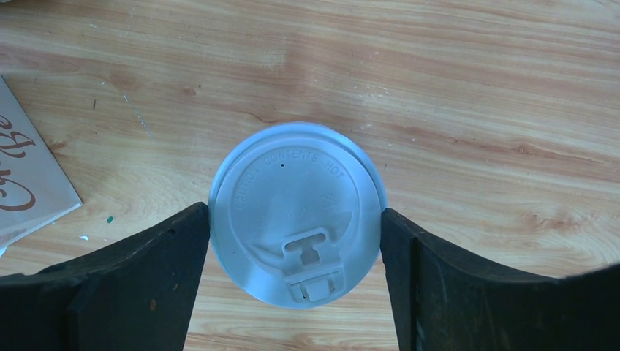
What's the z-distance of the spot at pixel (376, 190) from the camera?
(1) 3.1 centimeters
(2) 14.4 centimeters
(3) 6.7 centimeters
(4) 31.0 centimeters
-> (2)
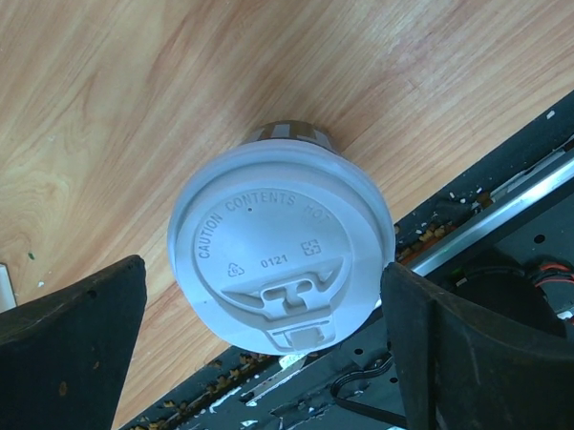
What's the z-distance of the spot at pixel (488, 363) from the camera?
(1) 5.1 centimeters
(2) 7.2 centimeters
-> (2)
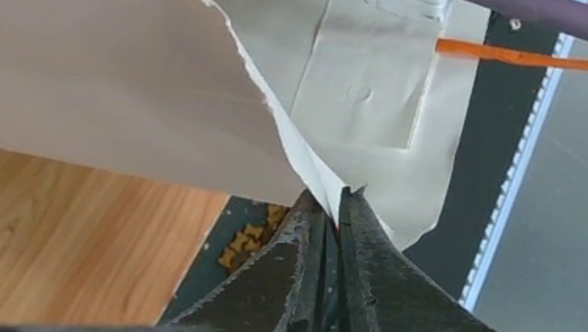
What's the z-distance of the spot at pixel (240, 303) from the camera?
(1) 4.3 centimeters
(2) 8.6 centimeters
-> (2)
